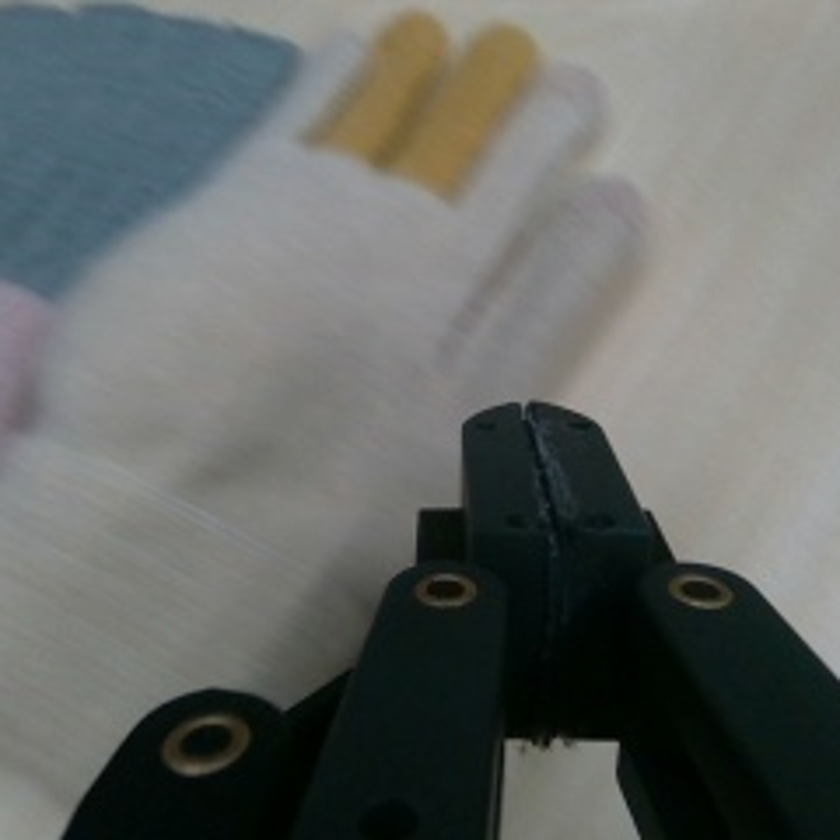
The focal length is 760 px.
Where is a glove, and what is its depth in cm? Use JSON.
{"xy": [341, 302], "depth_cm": 17.6}
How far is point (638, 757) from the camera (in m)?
0.073
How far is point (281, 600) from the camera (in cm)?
14.8
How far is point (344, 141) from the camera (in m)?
0.195
